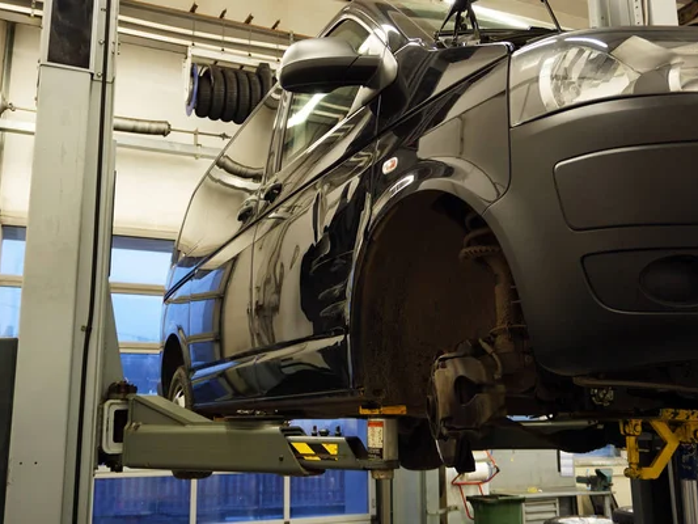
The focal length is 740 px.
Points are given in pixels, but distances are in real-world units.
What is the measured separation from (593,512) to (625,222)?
595 centimetres

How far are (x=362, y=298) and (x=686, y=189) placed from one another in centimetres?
84

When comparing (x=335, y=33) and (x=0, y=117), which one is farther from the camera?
(x=0, y=117)

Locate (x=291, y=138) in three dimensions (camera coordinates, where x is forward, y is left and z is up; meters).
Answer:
(2.61, 0.20, 0.44)

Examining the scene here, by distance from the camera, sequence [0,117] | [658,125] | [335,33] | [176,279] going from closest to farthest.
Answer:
[658,125] < [335,33] < [176,279] < [0,117]

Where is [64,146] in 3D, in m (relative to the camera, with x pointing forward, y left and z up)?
(2.11, 0.82, 0.33)

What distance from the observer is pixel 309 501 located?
6.50 meters

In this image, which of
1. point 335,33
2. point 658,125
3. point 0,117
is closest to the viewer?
point 658,125

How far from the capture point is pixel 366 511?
6.61 metres

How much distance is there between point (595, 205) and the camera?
4.08 ft

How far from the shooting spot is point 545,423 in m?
2.45

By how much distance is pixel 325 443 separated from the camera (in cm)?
209

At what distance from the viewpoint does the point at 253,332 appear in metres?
2.43

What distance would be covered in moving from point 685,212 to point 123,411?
1.71 meters

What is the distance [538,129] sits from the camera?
1.32 meters

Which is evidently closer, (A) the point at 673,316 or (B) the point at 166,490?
(A) the point at 673,316

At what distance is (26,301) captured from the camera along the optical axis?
6.60 ft

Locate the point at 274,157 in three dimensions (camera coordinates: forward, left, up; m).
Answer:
(2.72, 0.28, 0.38)

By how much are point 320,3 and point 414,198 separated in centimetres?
580

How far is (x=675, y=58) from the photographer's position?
126 centimetres

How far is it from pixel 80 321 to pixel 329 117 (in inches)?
37.7

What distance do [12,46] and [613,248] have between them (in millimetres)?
6268

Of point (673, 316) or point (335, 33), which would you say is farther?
point (335, 33)
